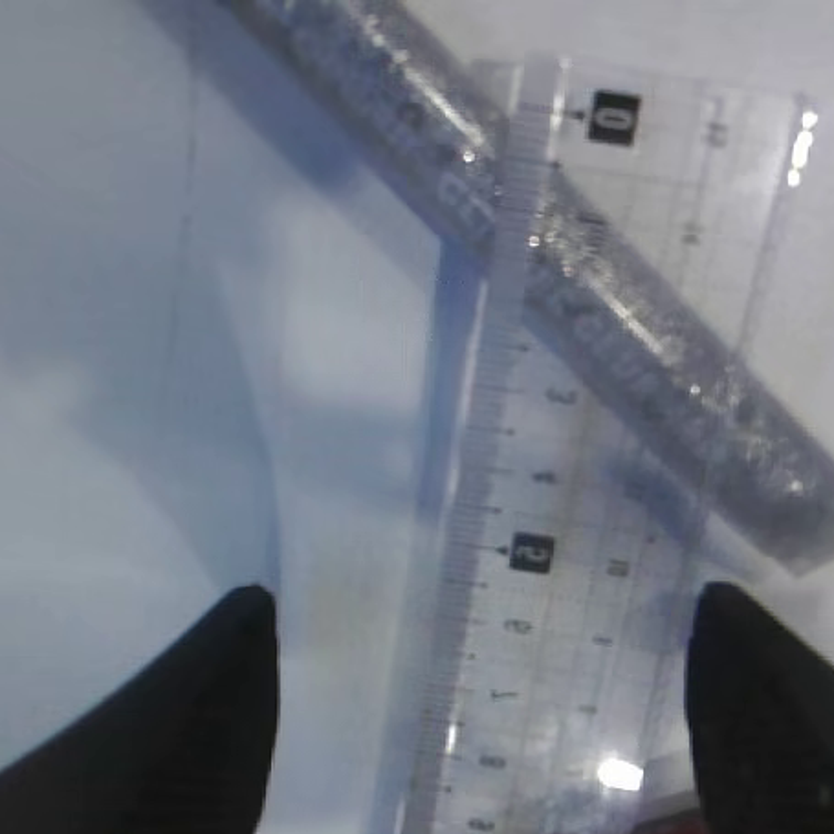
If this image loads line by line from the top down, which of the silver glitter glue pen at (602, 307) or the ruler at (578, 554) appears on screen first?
the silver glitter glue pen
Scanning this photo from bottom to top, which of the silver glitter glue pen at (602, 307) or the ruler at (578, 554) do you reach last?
the silver glitter glue pen
